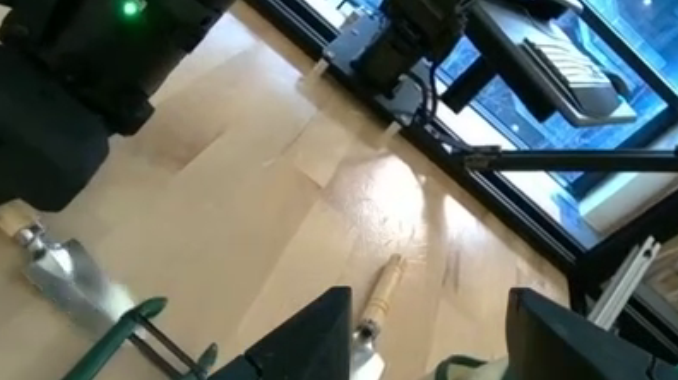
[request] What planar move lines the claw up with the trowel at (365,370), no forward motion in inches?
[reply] Left by 0.7 inches and down by 6.9 inches
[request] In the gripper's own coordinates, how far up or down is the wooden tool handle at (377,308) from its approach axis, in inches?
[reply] Down by 6.0 inches
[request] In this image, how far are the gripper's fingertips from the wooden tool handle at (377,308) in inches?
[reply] 12.1 inches
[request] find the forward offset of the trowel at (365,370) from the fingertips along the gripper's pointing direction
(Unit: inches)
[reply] 8.8 inches
